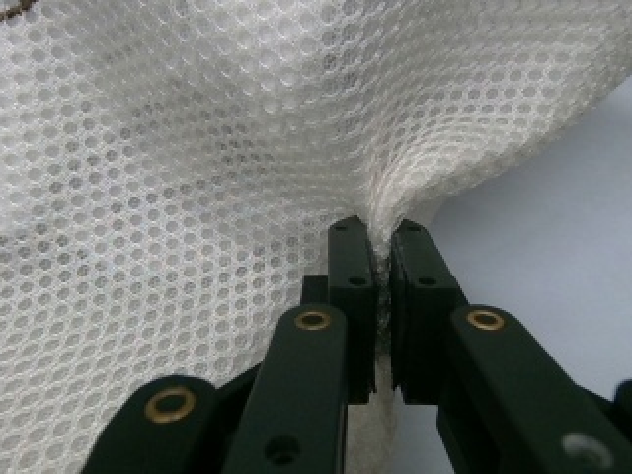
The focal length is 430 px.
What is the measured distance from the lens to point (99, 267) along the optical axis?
142 millimetres

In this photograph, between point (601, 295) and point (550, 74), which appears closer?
point (550, 74)

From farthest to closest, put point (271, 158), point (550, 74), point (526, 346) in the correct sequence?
point (271, 158), point (550, 74), point (526, 346)

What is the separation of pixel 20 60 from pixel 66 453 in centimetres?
12.3

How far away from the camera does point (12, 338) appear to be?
0.132 meters

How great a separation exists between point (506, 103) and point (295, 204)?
64 mm

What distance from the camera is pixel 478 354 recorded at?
2.38 inches

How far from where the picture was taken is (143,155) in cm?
14.6

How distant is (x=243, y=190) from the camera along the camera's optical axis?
0.137 meters

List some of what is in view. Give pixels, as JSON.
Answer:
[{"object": "mesh bag", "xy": [164, 178]}]

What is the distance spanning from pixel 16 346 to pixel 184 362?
0.053 meters

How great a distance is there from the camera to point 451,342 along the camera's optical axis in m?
0.068

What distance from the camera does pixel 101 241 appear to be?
0.145 meters

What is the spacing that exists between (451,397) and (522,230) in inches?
3.96

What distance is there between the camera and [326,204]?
0.125m

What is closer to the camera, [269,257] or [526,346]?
[526,346]

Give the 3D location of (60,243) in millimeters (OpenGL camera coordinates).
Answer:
(-86, -2, -148)

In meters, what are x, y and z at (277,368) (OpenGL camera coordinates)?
(-0.005, -0.018, -0.061)
